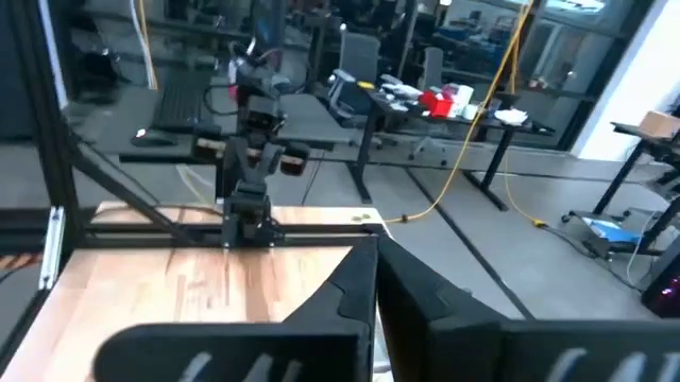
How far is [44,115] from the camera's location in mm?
587

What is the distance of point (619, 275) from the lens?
106.23 inches

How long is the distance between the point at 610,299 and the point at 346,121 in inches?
103.71

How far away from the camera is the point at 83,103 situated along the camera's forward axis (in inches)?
134.40

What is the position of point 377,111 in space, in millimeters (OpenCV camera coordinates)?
(251, -656, 2808)

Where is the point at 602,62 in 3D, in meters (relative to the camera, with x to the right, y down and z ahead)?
(3.670, -1.871, 4.886)

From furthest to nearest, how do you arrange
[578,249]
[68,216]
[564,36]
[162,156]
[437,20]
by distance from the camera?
[564,36] → [437,20] → [578,249] → [162,156] → [68,216]

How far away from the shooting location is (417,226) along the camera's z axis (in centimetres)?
279.0

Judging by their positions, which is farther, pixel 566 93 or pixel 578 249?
pixel 566 93

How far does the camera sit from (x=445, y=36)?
411.3 centimetres

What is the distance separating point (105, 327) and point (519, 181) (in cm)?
417.5

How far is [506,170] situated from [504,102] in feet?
4.789

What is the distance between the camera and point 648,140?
2.646 metres

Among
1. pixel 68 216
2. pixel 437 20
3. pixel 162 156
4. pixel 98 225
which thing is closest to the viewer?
pixel 68 216

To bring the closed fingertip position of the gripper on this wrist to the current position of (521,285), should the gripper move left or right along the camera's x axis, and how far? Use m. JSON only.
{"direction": "right", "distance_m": 1.196}

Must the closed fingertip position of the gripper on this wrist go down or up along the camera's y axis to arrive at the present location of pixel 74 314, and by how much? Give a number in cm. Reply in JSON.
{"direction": "down", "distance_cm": 20.0}

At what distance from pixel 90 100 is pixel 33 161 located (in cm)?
120.7

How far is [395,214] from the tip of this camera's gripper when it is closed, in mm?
2794

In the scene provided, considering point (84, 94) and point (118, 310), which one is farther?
point (84, 94)

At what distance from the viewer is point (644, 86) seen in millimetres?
4580

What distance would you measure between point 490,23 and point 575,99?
6.616 feet

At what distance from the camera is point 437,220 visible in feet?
9.617

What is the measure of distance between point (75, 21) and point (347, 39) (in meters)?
2.482

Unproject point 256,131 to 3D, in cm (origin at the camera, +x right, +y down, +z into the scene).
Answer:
(-15.6, -10.6, 59.4)

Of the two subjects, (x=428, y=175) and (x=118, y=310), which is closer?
(x=118, y=310)

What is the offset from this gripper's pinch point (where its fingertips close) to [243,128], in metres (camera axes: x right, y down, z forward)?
(-0.191, -0.129, 0.492)

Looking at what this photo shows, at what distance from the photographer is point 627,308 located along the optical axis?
238.4 centimetres
